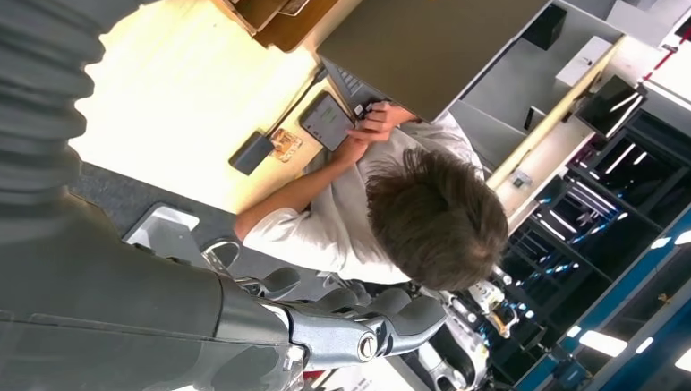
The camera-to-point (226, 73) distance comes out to 49.1 centimeters.
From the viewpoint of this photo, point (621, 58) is 242.7 centimeters away.
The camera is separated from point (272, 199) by 72.9 centimeters.
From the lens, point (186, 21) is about 41.0 centimeters away.
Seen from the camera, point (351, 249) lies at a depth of 73.3 centimeters.
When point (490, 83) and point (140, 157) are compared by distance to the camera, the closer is point (140, 157).
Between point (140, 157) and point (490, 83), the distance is 263.8 centimeters.
